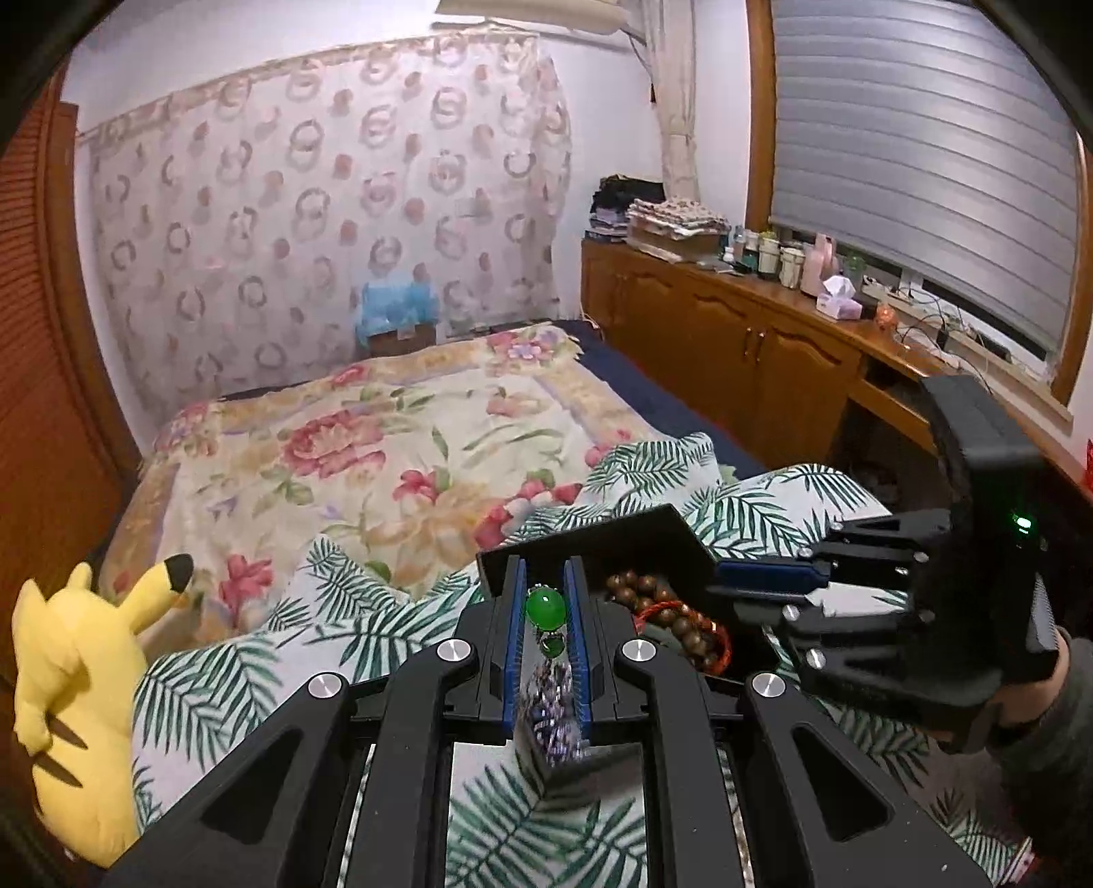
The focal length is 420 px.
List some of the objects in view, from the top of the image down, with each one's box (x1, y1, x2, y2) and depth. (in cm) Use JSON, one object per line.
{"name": "cardboard box", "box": [628, 225, 721, 262], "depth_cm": 146.2}
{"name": "pink bottle", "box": [801, 234, 835, 298], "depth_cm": 111.2}
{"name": "glass jar", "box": [842, 253, 866, 292], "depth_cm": 107.6}
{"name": "blue plastic bag", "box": [357, 282, 438, 346], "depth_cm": 170.3}
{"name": "pink tissue box", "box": [816, 294, 862, 320], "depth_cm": 99.8}
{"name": "cardboard box", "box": [357, 323, 436, 360], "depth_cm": 163.5}
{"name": "floral blanket", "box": [100, 324, 660, 659], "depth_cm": 84.7}
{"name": "black box", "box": [478, 505, 779, 680], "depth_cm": 26.8}

